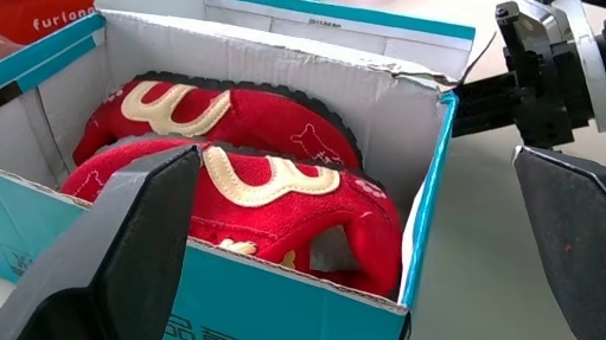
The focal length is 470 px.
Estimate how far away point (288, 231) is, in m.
0.176
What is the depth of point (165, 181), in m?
0.082
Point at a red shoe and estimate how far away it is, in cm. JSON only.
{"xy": [255, 116], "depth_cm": 22.2}
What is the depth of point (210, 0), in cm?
31.5
